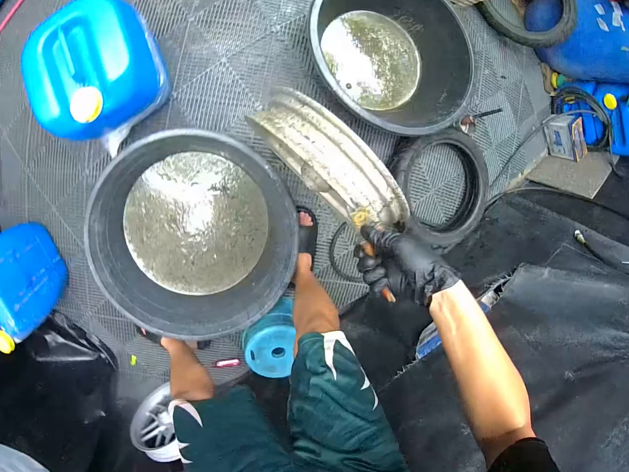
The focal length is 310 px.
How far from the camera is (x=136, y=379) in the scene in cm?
107.8

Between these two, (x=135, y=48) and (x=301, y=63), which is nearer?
(x=135, y=48)

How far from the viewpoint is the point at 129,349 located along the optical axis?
40.15 inches

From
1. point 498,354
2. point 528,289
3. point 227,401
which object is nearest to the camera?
point 498,354

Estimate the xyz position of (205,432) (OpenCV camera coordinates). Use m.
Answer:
(-0.202, 0.376, 0.484)

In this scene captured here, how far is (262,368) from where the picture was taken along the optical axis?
3.258 ft

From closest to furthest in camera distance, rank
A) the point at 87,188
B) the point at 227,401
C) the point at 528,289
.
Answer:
1. the point at 227,401
2. the point at 528,289
3. the point at 87,188

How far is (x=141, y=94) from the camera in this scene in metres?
0.591

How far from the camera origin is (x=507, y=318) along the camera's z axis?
29.02 inches

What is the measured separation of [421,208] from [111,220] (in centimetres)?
107.2

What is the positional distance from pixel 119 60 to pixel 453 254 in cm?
122.6

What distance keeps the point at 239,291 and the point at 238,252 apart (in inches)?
5.13

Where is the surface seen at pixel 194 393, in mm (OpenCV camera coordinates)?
(-272, 362, 614)

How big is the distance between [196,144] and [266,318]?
569 mm

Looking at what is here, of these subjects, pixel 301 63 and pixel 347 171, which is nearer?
pixel 347 171

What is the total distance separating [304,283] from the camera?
0.873m

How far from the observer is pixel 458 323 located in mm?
334

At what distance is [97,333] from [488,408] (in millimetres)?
1276

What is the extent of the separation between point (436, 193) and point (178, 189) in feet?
3.019

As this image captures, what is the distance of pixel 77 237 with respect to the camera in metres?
0.854

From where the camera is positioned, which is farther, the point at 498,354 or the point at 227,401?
the point at 227,401

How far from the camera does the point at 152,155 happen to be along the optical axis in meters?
0.800

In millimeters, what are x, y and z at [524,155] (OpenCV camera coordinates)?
(973, -381, 1162)
